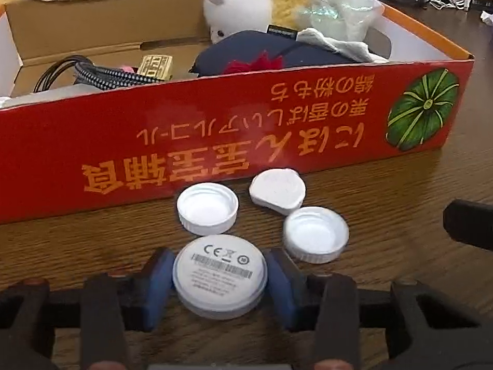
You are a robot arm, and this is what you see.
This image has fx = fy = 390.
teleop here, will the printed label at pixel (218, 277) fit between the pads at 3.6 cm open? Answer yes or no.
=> Yes
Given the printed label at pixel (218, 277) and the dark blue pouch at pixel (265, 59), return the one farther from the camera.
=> The dark blue pouch
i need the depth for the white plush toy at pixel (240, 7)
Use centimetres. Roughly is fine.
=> Roughly 33 cm
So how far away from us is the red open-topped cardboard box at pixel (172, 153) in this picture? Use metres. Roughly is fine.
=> Roughly 0.19 m
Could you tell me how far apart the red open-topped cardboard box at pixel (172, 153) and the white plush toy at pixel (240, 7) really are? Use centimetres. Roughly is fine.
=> Roughly 20 cm
